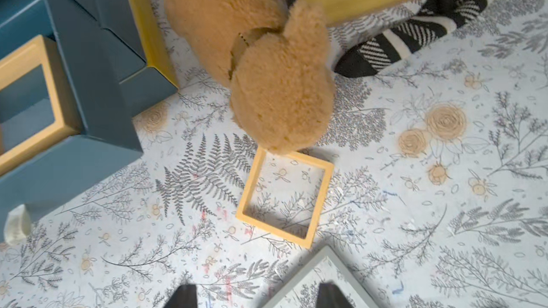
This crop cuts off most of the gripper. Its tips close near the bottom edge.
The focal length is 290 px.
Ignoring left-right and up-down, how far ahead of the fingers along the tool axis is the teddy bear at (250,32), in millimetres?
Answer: 243 mm in the pointing direction.
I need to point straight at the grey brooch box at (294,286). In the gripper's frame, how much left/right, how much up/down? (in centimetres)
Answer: The sideways and vertical offset from the gripper's axis to the grey brooch box at (294,286) is 3.7 cm to the right and 17.7 cm down.
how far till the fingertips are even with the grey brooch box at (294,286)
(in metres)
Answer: 0.141 m forward.
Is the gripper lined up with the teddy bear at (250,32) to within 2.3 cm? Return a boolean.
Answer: false
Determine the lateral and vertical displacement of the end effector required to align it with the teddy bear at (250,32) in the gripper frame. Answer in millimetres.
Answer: To line the gripper up with the teddy bear at (250,32) in its own frame, it should move 9 mm to the left and 43 mm up.
